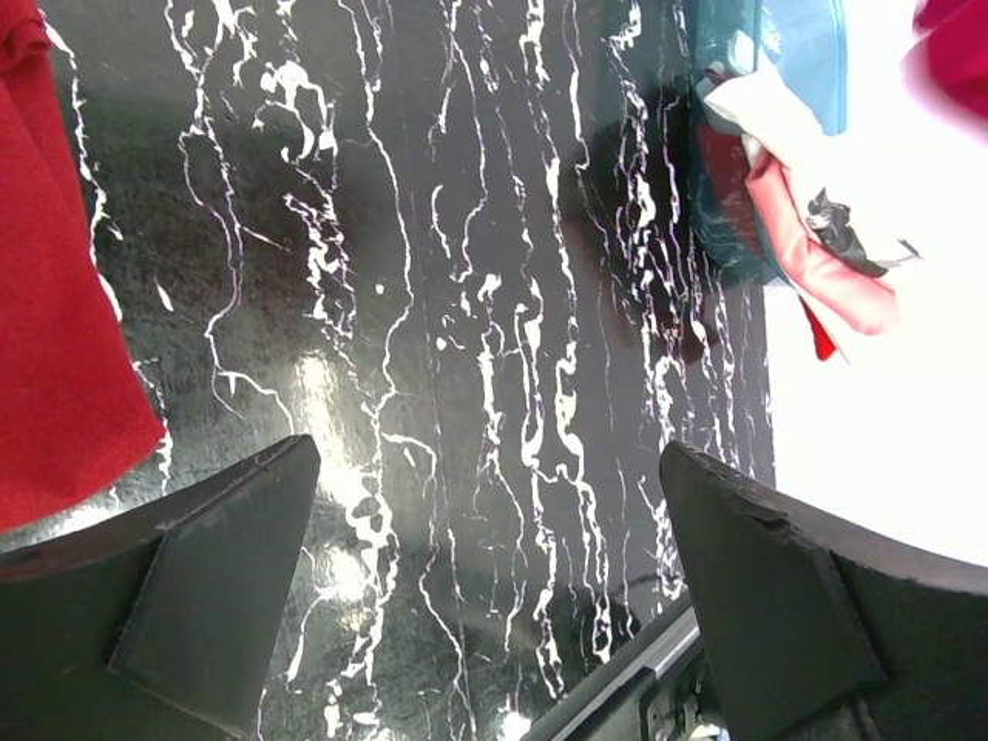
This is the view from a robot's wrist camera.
What lateral correction lines the TCP up with the crimson cloth at x=81, y=423? [cm] Use a full sentence. Taken left-right from the claw, the crimson cloth at x=81, y=423 is located 12.5 centimeters to the left.
How far is the crimson cloth at x=81, y=423 beyond where the jaws currently end, along the gripper axis? [cm] Use a full sentence. For the fingertips to be even with the crimson cloth at x=81, y=423, the arm must advance 2.4 centimeters.
